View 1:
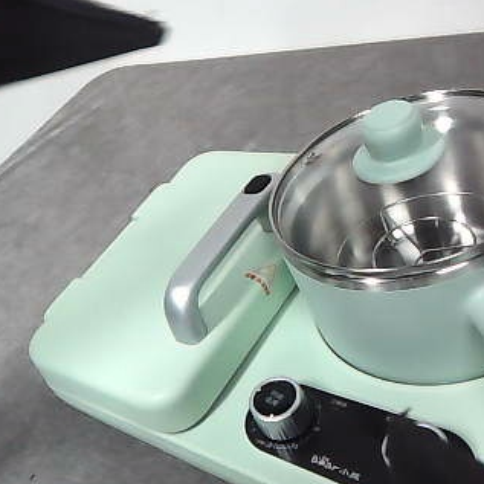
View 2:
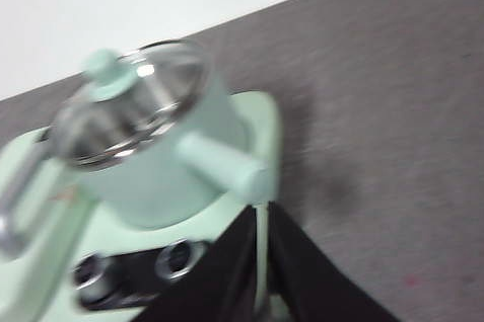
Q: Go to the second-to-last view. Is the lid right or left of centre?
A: right
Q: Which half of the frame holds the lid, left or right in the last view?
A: left
